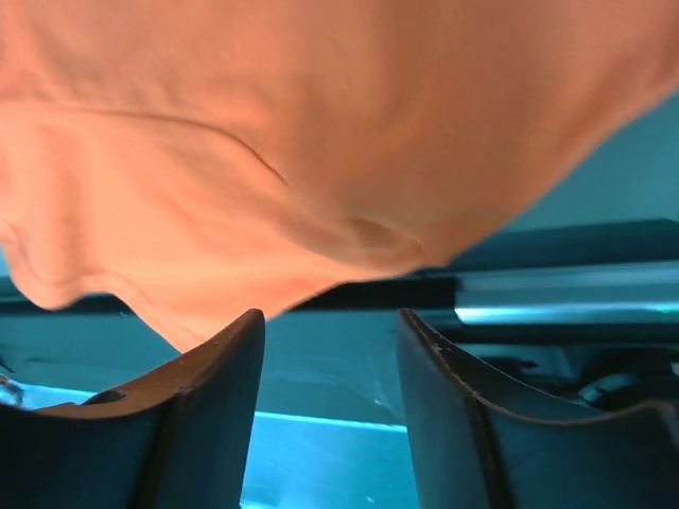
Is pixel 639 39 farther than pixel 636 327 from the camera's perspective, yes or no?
No

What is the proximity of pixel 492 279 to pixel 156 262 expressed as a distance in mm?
156

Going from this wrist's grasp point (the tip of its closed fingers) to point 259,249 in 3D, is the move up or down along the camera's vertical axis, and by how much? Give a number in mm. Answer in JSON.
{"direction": "up", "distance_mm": 24}

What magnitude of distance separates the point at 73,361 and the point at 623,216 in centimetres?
39.8

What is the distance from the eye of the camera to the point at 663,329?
14.7 cm

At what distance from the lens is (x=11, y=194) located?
183 millimetres

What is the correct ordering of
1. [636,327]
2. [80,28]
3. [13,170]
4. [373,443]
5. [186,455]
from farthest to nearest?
[373,443]
[13,170]
[636,327]
[80,28]
[186,455]

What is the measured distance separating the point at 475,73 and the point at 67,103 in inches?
5.16

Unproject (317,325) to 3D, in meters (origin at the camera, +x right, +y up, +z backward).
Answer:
(-0.011, -0.034, -0.209)

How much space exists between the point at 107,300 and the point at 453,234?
0.228 m

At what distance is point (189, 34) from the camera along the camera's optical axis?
0.108 metres

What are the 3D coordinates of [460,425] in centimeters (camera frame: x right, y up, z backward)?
(2.1, -2.9, -7.2)

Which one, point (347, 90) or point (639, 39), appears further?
point (347, 90)

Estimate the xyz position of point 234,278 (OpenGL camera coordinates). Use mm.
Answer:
(-49, -10, -196)

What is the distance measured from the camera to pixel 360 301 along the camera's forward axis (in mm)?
192

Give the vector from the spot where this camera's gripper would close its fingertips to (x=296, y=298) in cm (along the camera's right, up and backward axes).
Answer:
(-1.7, 0.1, -4.8)

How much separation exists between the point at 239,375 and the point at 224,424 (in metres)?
0.016

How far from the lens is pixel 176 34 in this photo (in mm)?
109

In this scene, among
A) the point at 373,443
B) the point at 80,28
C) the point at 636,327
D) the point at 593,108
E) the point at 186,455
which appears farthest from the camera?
the point at 373,443

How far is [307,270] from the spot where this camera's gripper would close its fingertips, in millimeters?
34

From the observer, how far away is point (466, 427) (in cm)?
6.9

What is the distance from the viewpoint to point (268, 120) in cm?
11.7

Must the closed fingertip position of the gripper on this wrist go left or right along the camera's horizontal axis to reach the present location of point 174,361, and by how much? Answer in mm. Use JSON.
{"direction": "left", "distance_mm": 34}

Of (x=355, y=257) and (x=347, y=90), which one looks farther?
(x=355, y=257)

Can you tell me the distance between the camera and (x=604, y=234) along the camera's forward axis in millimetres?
130

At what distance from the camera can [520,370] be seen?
17.7 cm
